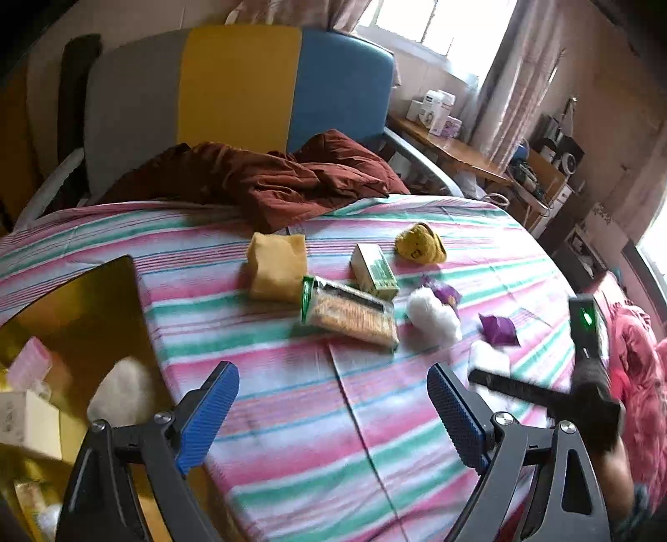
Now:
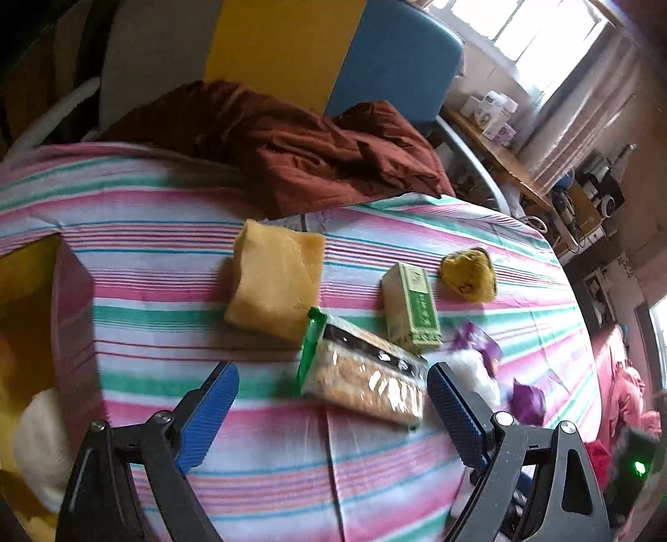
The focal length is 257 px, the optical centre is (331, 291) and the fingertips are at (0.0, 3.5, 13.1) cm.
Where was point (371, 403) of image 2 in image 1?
[354, 326]
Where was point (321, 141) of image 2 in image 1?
[289, 176]
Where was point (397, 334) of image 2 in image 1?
[366, 288]
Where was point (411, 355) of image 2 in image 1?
[379, 298]
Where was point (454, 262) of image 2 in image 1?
[402, 237]
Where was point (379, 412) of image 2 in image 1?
[361, 333]
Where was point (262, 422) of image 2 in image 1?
[284, 355]
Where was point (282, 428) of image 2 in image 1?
[299, 357]
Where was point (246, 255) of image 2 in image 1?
[258, 252]
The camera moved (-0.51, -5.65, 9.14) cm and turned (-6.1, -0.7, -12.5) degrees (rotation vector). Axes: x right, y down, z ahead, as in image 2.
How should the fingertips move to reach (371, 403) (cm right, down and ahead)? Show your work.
Same point in image 1: (354, 326)
Lens distortion: too large to triangulate
Depth by eye ≈ 14.5 cm
Right of the camera ≈ 2.4 cm
Down from the camera ≈ 6.8 cm
Offset = (right, down, depth) - fingertips = (2.4, 6.8, 14.5) - (0.0, 3.5, 13.1) = (2.4, 3.3, 1.4) cm
Between the fingers? no
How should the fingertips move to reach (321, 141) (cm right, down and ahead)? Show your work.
Same point in image 1: (289, 176)
Lens distortion: too large to triangulate
Depth by eye ≈ 21.7 cm
Right of the camera ≈ -1.0 cm
Down from the camera ≈ -14.5 cm
Offset = (right, down, depth) - fingertips = (-1.0, -14.5, 21.7) - (0.0, 3.5, 13.1) = (-1.0, -18.0, 8.6) cm
Between the fingers? no
